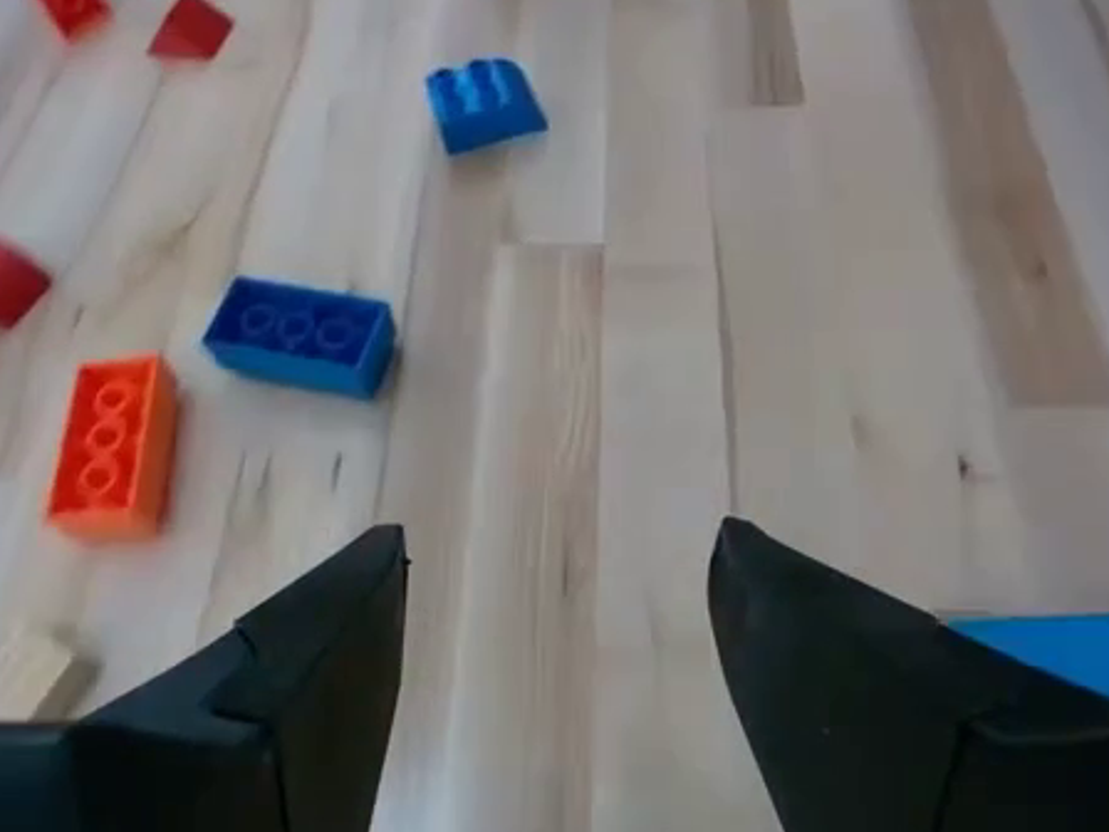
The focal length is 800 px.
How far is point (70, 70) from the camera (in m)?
0.422
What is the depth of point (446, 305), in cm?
32.0
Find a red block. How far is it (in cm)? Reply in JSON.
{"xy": [194, 30], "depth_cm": 41.4}
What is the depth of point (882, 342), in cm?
29.2
